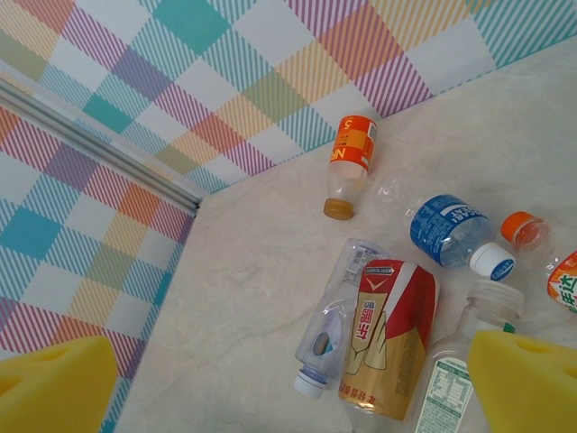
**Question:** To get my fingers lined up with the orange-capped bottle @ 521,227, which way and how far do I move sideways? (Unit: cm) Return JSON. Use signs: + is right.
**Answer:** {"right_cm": 20.8}

